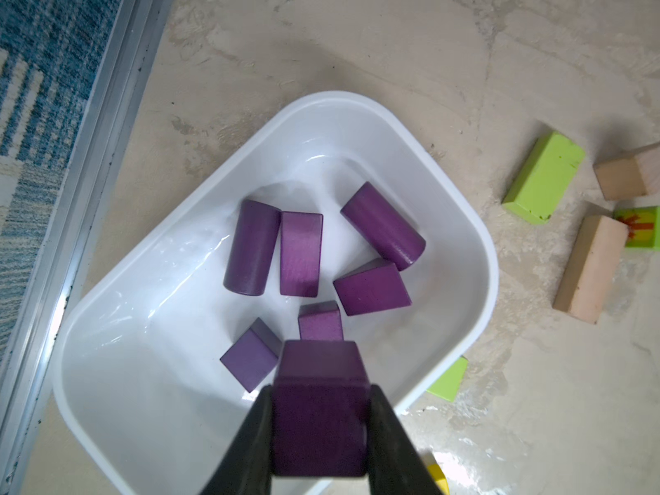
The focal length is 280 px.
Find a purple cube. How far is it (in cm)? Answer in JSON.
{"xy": [322, 385], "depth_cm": 8.0}
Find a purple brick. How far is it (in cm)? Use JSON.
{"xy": [397, 241], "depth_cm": 18.9}
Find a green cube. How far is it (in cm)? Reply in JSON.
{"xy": [548, 172], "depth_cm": 20.6}
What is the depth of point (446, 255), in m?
0.196
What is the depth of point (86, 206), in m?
0.237
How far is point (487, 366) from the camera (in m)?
0.221
